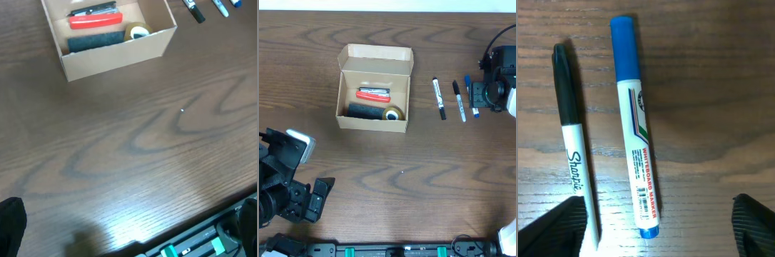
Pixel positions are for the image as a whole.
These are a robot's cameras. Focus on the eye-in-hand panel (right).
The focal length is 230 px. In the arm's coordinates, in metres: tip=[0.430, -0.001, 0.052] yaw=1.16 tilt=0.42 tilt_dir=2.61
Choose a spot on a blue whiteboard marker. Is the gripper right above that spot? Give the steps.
Blue whiteboard marker: at (634, 122)
Spot straight below the gripper: (653, 182)
Gap right in the image ≈ -0.012 m
Gap up in the image ≈ 0.037 m
Image right, in the arm's axes = (cos(yaw), sin(yaw)) = (cos(1.16), sin(1.16)) = (0.399, 0.917)
Image up, in the arm's axes = (-sin(yaw), cos(yaw)) = (-0.917, 0.399)
Move = gap right * image right + gap up * image up = -0.012 * (0.399, 0.917) + 0.037 * (-0.917, 0.399) = (-0.039, 0.004) m
New position = tip + move = (0.430, -0.001) + (-0.039, 0.004) = (0.391, 0.003) m
Distance to move = sqrt((-0.039)^2 + 0.004^2) = 0.039 m
Lined up (within 0.02 m)? 0.039 >= 0.02, so no
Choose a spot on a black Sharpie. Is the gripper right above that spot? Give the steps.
Black Sharpie: at (572, 135)
Spot straight below the gripper: (653, 182)
Gap right in the image ≈ -0.050 m
Gap up in the image ≈ 0.030 m
Image right, in the arm's axes = (cos(yaw), sin(yaw)) = (cos(1.16), sin(1.16)) = (0.399, 0.917)
Image up, in the arm's axes = (-sin(yaw), cos(yaw)) = (-0.917, 0.399)
Move = gap right * image right + gap up * image up = -0.050 * (0.399, 0.917) + 0.030 * (-0.917, 0.399) = (-0.047, -0.034) m
New position = tip + move = (0.430, -0.001) + (-0.047, -0.034) = (0.383, -0.035) m
Distance to move = sqrt((-0.047)^2 + (-0.034)^2) = 0.058 m
Lined up (within 0.02 m)? 0.058 >= 0.02, so no
